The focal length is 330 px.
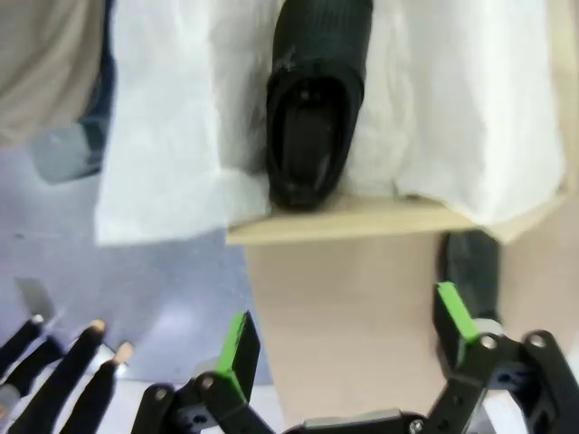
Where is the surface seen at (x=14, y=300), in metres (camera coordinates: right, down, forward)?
(-1.925, 0.542, 1.634)

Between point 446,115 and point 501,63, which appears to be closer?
point 501,63

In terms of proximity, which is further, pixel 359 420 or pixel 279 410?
pixel 279 410

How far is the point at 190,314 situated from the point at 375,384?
1.27 metres

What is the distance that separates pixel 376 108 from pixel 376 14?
0.10 m

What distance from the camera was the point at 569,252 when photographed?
15.25 inches

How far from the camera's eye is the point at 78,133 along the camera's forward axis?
2.694ft

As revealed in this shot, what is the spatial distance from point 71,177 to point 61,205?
642mm

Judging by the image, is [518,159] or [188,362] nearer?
[518,159]

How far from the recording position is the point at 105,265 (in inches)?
58.11

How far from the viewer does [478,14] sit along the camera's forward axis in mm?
184

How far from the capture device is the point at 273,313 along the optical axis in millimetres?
422

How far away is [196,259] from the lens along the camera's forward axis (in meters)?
1.43

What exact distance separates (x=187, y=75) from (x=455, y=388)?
23.6 cm

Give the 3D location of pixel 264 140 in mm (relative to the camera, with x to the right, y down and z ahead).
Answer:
(-23, -69, 270)

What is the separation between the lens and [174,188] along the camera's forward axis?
242 millimetres

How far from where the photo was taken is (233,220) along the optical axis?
0.806 feet

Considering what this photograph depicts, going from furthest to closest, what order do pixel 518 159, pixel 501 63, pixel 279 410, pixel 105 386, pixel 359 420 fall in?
pixel 279 410, pixel 105 386, pixel 518 159, pixel 501 63, pixel 359 420

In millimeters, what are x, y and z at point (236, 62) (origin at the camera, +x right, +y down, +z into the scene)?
(-41, -117, 219)

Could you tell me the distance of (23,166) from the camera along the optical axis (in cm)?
130.6

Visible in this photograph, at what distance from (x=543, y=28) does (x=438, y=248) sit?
324 mm

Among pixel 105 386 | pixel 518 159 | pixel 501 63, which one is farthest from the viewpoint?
pixel 105 386

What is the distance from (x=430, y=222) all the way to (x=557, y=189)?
240 mm
